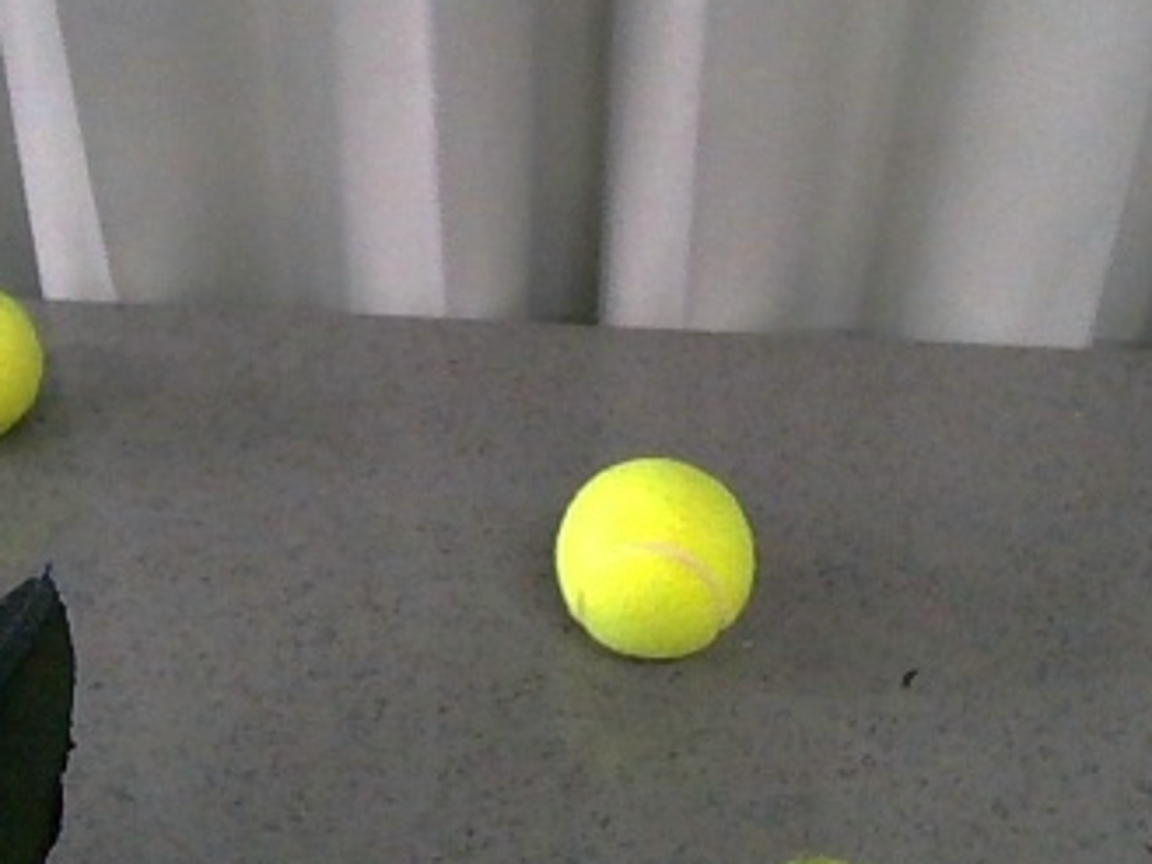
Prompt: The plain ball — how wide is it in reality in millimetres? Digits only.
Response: 67

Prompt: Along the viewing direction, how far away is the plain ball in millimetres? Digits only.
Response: 454

